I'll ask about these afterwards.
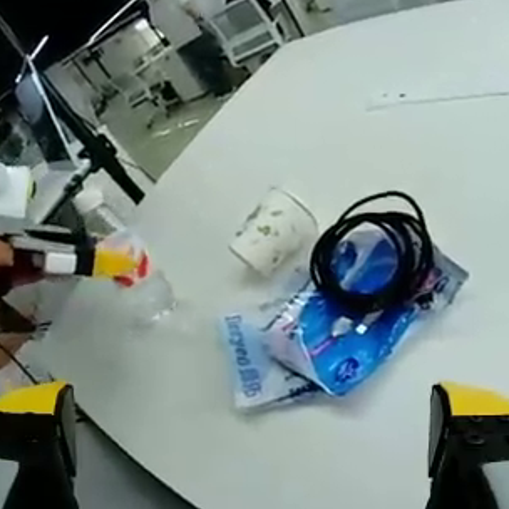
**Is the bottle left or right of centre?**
left

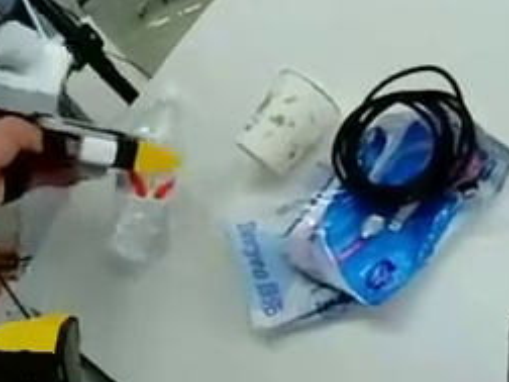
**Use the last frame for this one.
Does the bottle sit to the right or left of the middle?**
left

